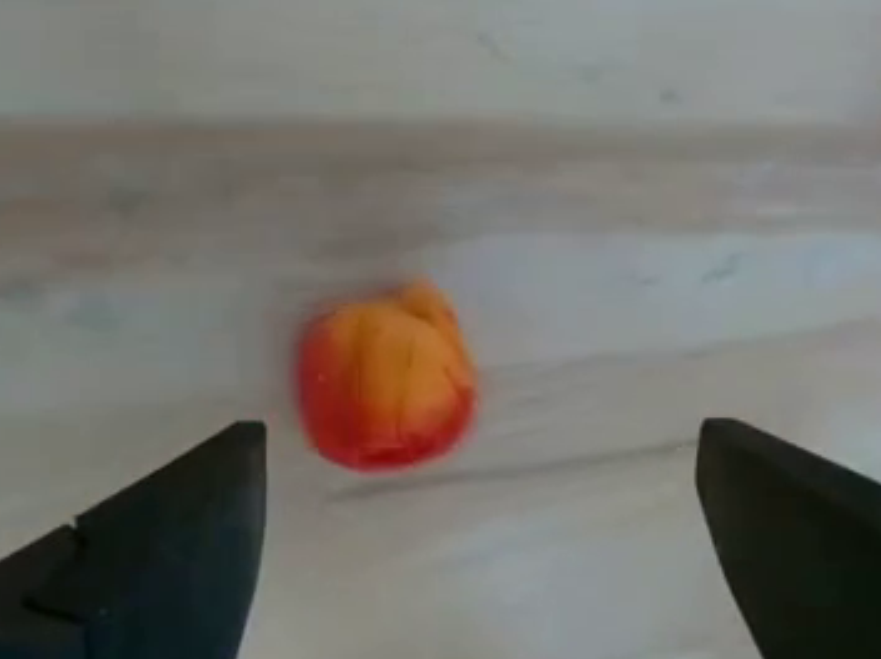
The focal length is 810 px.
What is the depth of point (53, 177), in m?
0.113
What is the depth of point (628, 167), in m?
0.147
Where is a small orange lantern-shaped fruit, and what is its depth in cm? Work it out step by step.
Position in the image: (384, 356)
Endpoints: (302, 407), (469, 358)
Size in the image = √((469 - 302)² + (407 - 358)²) = 174 px
Physical size ≈ 2.7 cm
Distance = focal length × physical size / size in the image = 810 × 2.7 / 174 = 12.6 cm
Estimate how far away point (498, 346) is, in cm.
15.2
